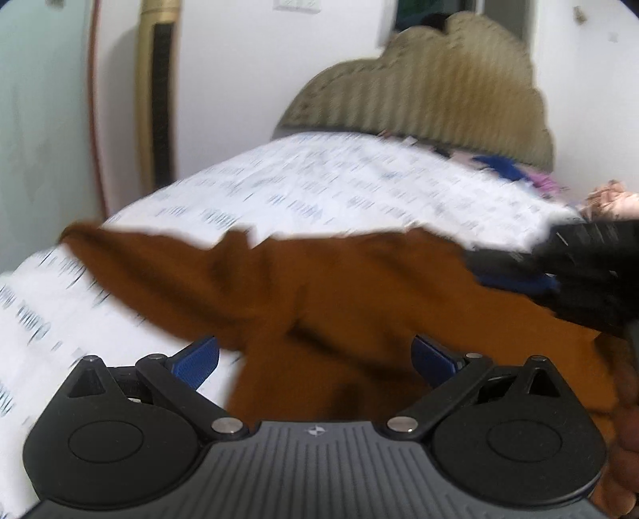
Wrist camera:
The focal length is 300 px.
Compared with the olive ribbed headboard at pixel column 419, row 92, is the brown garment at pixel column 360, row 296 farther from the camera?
no
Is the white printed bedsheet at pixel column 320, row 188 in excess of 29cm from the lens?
yes
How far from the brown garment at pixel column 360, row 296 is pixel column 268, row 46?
108.3cm
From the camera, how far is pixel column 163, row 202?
34.0cm
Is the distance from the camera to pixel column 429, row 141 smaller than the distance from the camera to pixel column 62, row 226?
no
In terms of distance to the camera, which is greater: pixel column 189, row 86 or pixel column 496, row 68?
pixel column 496, row 68
